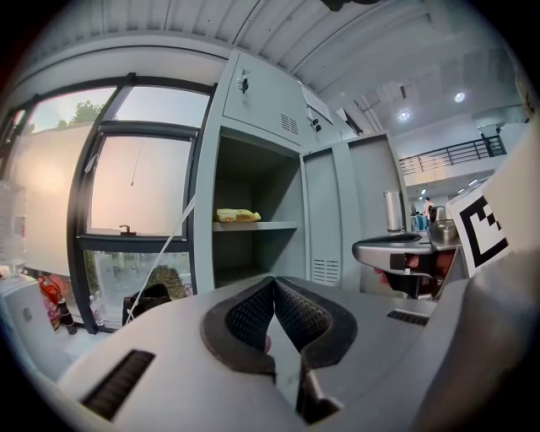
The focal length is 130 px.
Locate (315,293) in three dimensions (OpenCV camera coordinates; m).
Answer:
(0.030, 0.052, 0.075)

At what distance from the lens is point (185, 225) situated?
28.26 inches

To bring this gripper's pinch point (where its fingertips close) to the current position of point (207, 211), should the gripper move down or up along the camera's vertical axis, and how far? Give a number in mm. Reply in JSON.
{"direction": "up", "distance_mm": 61}

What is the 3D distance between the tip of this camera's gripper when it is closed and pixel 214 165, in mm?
219

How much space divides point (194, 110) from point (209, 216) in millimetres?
1212

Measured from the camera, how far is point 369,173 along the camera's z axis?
9.98 inches

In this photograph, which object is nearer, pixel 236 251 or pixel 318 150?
pixel 318 150

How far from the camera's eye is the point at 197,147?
0.797 meters

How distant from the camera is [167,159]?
0.705 m

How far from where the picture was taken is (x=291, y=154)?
359 mm

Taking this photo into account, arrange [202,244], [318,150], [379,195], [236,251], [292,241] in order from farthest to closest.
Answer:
[236,251]
[292,241]
[318,150]
[379,195]
[202,244]

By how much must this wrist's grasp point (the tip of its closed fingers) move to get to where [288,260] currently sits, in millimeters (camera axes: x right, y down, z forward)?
(55, 102, 313)

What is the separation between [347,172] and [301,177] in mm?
140

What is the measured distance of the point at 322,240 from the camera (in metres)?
0.320

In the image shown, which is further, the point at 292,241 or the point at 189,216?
the point at 189,216

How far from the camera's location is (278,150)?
0.336 m

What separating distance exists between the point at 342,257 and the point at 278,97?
532 mm

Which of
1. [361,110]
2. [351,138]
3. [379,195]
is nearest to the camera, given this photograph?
[379,195]

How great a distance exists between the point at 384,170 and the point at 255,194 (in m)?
0.552

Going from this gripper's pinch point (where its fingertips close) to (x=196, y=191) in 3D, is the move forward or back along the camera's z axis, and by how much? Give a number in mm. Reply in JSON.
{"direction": "forward", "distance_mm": 90}

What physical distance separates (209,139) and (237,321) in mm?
285

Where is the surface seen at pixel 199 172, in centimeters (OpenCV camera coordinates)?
(-12.8, -7.8, 20.5)

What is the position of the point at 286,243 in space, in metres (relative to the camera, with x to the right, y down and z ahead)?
(0.055, 0.098, 0.438)

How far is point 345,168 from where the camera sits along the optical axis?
27.8cm

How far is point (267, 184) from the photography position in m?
0.556

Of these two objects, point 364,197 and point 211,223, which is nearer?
point 211,223

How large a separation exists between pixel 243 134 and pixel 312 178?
219 mm
